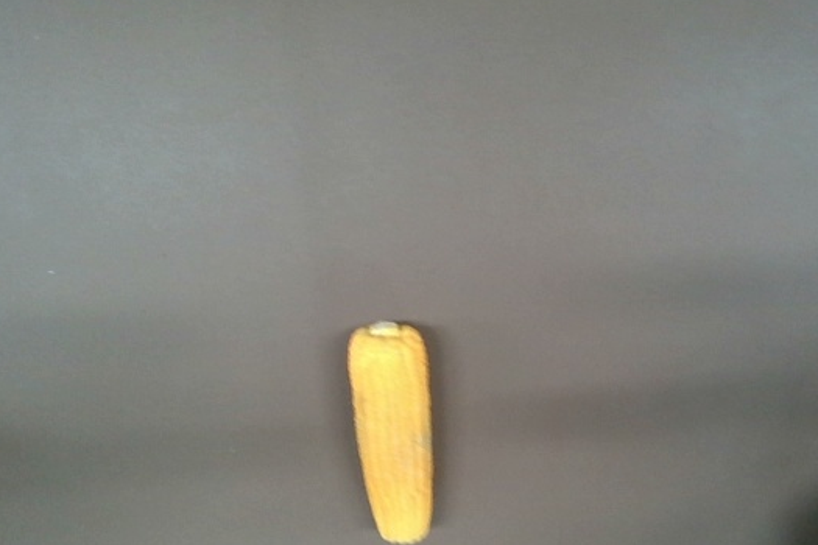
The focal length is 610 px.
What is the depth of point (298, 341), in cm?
42.1
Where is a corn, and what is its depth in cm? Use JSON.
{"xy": [391, 432], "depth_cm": 39.1}
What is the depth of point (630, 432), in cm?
43.4
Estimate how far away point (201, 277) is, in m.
0.410
